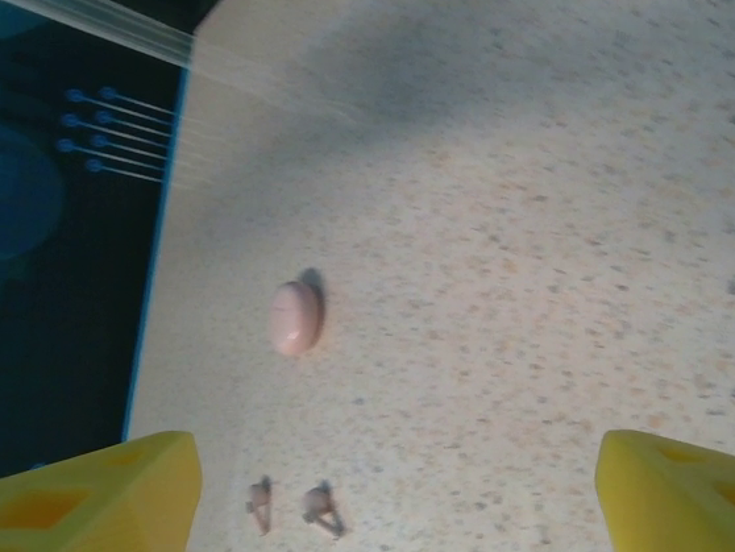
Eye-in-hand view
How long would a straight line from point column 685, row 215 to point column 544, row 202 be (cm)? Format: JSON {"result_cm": 5.7}
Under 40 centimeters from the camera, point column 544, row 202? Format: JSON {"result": true}
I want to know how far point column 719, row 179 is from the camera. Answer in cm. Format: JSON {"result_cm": 15.6}
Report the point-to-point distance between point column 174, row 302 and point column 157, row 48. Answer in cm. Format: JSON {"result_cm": 42.4}
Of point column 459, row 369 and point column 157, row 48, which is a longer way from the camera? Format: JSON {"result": "point column 157, row 48"}
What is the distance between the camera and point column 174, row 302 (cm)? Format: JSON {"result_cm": 62.3}
